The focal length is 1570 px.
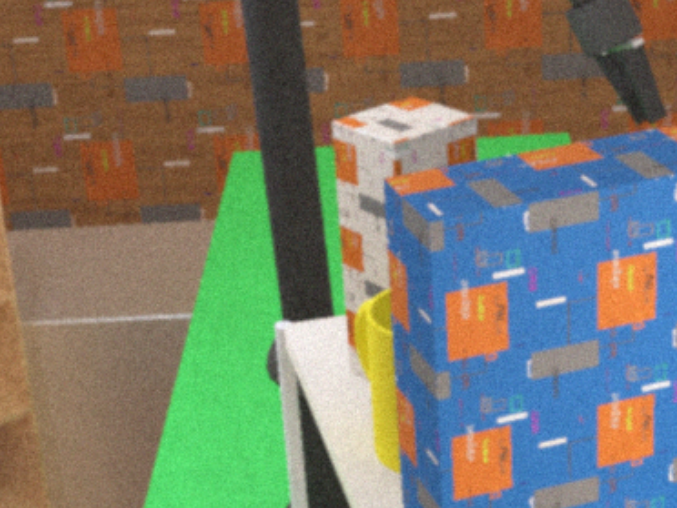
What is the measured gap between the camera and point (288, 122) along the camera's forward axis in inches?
48.66

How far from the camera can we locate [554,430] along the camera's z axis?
2.871 feet

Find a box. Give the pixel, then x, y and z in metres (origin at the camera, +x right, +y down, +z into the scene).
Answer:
(563, 348), at (0.122, 0.051, 0.857)

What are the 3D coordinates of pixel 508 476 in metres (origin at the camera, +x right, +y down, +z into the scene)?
(0.095, 0.124, 0.877)

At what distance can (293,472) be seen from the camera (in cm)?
126.8

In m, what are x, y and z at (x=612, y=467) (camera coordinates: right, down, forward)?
(0.155, 0.121, 0.897)

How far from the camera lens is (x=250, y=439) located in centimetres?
159.9

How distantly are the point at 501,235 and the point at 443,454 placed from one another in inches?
5.04

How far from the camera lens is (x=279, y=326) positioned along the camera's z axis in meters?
1.22

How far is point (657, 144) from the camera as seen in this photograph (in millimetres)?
882

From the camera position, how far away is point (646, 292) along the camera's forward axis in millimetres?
860

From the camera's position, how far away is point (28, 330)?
245.2 cm
